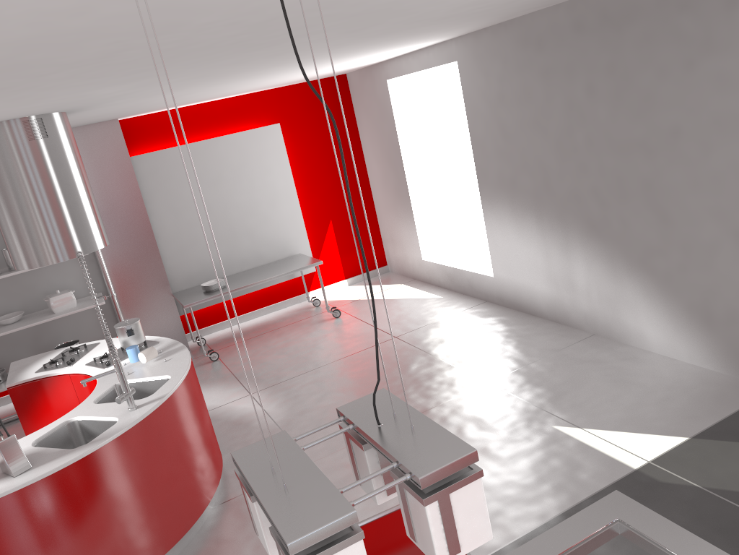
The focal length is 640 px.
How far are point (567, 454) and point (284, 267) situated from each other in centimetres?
411

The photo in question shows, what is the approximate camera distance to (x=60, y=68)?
95.3 inches

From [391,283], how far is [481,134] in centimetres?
269

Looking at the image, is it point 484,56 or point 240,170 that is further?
point 240,170

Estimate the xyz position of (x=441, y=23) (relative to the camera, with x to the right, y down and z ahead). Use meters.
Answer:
(0.46, -1.62, 4.09)

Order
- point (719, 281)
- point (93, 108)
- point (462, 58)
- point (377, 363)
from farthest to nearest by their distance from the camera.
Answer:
point (462, 58) > point (93, 108) > point (719, 281) > point (377, 363)

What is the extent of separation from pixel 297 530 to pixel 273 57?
3467mm

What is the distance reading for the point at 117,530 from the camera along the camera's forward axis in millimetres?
3343

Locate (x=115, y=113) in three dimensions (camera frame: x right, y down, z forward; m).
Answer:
(-2.24, -1.45, 5.64)

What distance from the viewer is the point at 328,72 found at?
6.85m

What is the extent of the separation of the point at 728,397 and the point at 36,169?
466 centimetres

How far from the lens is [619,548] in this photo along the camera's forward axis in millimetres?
1673

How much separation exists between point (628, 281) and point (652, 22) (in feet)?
6.00

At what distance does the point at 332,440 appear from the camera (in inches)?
180

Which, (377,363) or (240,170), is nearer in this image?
(377,363)

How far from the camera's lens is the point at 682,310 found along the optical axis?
175 inches

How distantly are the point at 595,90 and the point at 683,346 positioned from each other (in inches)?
75.6

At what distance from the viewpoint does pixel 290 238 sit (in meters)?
7.63

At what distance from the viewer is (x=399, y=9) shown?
2.94 meters

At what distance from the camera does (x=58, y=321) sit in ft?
21.8

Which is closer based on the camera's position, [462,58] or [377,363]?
[377,363]

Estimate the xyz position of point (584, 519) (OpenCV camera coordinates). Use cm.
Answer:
(61, 68, 181)

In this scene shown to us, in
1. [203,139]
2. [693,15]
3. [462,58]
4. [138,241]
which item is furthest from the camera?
[203,139]
